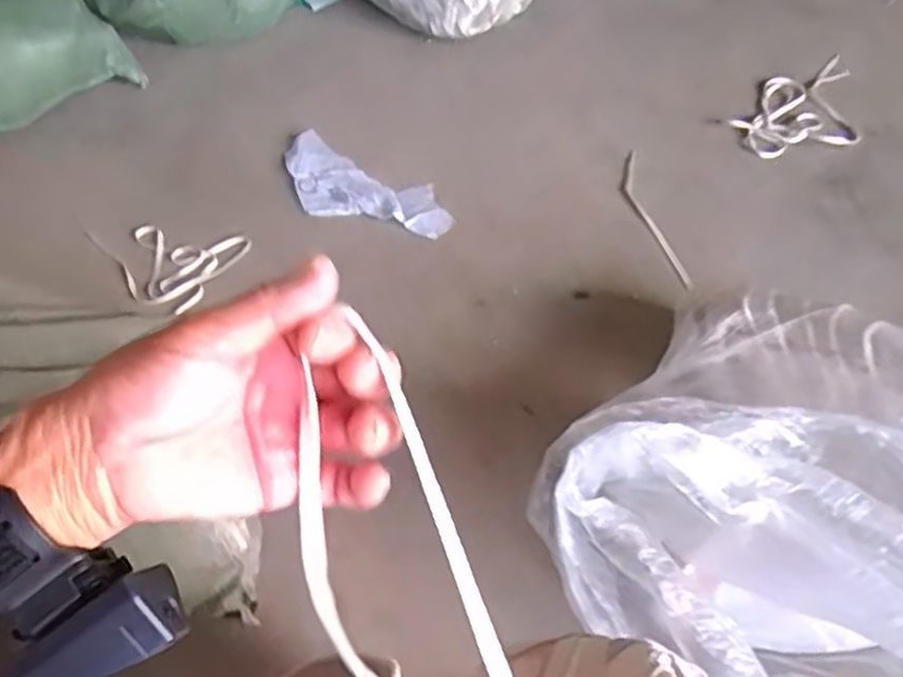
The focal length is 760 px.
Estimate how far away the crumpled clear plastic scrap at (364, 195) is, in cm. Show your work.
Opposite edges: (284, 155), (448, 231)
Real size ≈ 26.6 cm
Size in pixels = sqrt((448 - 284)^2 + (231 - 155)^2) = 181 px
Distance from the camera = focal length * real size / size in pixels = 760 * 26.6 / 181 = 111.7 cm
